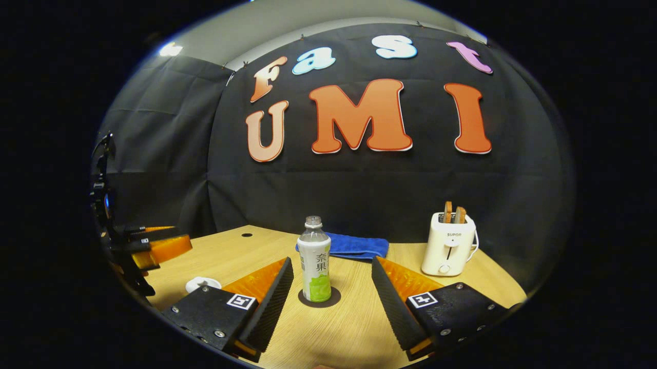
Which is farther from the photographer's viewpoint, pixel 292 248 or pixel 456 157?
pixel 292 248

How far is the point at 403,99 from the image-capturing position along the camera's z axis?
16.72 inches

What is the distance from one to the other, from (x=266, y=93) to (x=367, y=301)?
98.8cm

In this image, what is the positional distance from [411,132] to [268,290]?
0.54 m

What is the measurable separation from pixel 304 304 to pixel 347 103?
0.66 metres

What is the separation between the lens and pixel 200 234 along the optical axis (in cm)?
73.6

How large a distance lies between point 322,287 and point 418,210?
0.40 metres

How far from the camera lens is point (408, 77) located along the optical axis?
397mm

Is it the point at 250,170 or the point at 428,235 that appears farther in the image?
the point at 250,170

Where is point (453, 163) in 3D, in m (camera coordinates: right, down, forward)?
(0.384, -0.088, 0.398)

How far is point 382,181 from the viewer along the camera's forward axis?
50.6 centimetres

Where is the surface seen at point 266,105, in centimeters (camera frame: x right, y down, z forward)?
(-30.9, -45.9, 65.9)

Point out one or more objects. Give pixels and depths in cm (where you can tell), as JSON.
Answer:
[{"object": "white toaster", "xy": [447, 249], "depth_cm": 28.3}, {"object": "uncapped water bottle", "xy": [316, 267]}, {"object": "dark round coaster", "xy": [334, 298], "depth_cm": 26.8}, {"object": "folded blue cloth", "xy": [354, 245], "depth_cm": 49.4}]

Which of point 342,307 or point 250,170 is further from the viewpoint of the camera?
point 250,170

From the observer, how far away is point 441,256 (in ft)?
0.95

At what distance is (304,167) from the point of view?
60.8 centimetres

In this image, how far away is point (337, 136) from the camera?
536 millimetres

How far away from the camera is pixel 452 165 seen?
40.2cm
